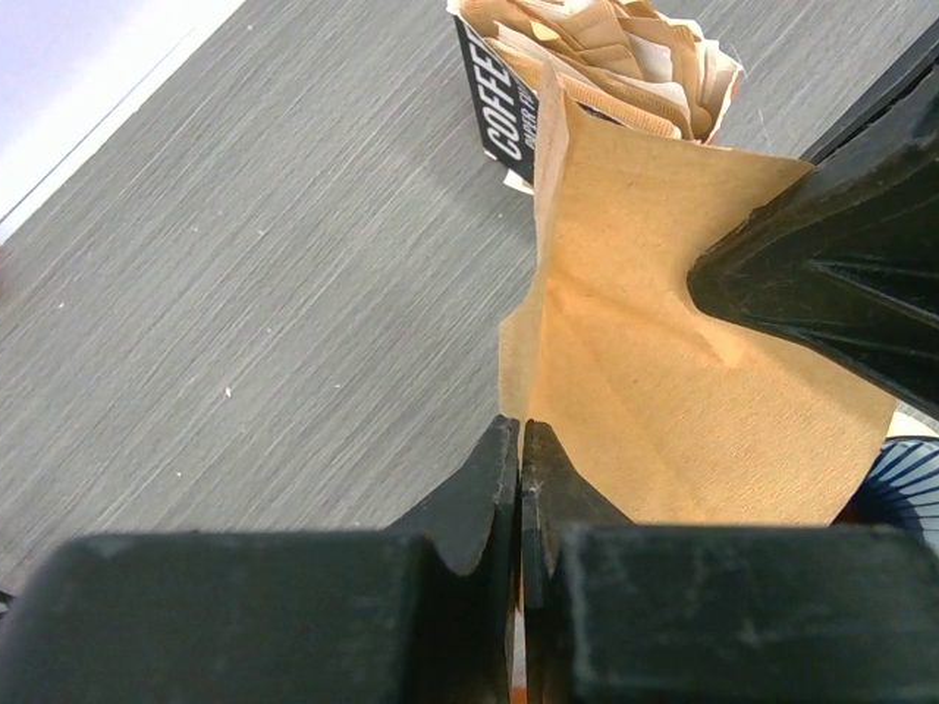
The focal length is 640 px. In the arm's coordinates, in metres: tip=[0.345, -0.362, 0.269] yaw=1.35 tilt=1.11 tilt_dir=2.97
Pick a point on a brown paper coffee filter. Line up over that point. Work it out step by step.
Brown paper coffee filter: pixel (718, 426)
Spot straight below the gripper: (567, 477)
Error right in the picture ~ 0.049 m
Error up in the picture ~ 0.003 m
Picture right, in the arm's axes = (cos(yaw), sin(yaw)) = (cos(1.35), sin(1.35)) = (0.219, 0.976)
Picture up, in the arm's axes = (-sin(yaw), cos(yaw)) = (-0.976, 0.219)
Move = error right * picture right + error up * picture up = 0.049 * (0.219, 0.976) + 0.003 * (-0.976, 0.219) = (0.008, 0.048) m
Target = tip + move = (0.345, -0.362) + (0.008, 0.048) = (0.353, -0.314) m
Distance to move = sqrt(0.008**2 + 0.048**2) = 0.049 m
Lined up already (within 0.02 m)? 0.049 >= 0.02, so no
